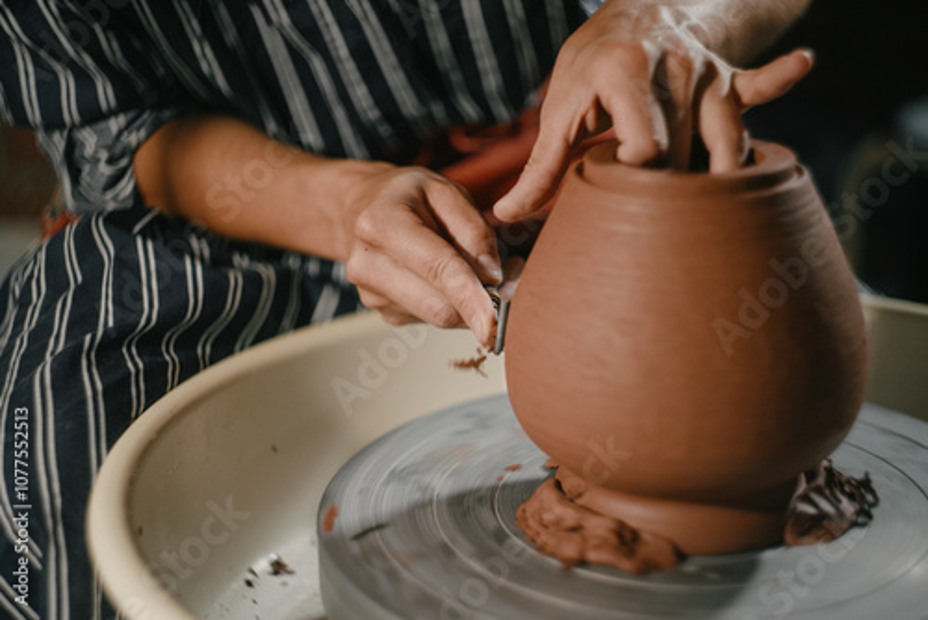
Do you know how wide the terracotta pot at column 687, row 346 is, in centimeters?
19.1
